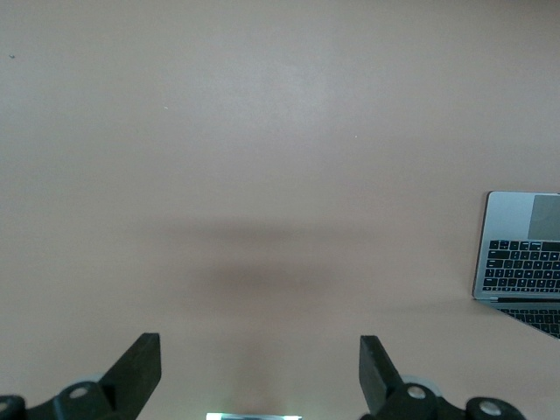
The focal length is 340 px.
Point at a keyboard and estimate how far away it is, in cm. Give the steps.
Position in the image: (520, 266)
Endpoints: (521, 291), (522, 240)
Span in the image = √((522 - 521)² + (291 - 240)²) = 51 px
Actual span ≈ 10.0 cm
Depth = focal length · actual span / span in the image = 340 · 10.0 / 51 = 66.7 cm
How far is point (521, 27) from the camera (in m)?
0.56
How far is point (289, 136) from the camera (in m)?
0.59
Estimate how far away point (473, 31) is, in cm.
56.2
